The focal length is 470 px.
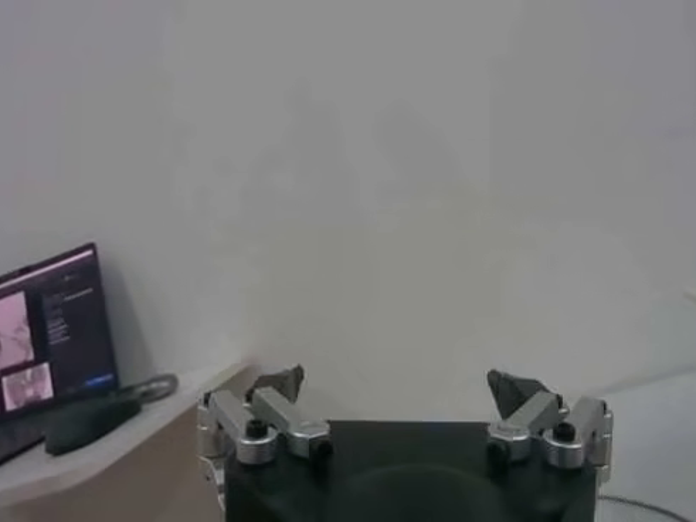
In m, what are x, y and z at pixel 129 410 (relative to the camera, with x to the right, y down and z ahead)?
(-0.258, 0.178, 0.566)

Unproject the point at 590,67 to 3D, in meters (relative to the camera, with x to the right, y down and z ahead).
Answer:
(0.315, -0.251, 0.588)

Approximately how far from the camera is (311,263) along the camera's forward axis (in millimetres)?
717

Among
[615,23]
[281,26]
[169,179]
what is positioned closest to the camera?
[615,23]

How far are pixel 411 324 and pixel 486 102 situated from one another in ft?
1.066

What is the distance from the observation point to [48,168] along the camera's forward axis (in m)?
0.848

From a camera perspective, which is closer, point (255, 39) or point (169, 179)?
point (255, 39)

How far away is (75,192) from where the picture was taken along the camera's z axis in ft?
2.739

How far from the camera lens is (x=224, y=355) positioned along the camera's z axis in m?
0.776

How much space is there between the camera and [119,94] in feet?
2.610

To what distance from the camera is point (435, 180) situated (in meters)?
0.654

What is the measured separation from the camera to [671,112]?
0.567m

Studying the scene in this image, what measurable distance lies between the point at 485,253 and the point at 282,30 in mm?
442

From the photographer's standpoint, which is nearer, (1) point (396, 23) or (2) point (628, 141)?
(2) point (628, 141)

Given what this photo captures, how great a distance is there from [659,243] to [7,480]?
78.4 centimetres

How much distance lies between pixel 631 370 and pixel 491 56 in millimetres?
462

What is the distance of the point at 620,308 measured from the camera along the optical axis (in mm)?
597

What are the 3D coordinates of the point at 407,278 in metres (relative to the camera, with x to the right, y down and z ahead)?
(0.087, 0.026, 0.676)

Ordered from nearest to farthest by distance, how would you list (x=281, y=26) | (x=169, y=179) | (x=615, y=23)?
(x=615, y=23)
(x=281, y=26)
(x=169, y=179)

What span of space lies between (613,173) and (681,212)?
97mm

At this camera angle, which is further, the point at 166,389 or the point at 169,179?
the point at 169,179

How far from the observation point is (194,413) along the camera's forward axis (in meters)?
0.797

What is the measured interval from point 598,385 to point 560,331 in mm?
88
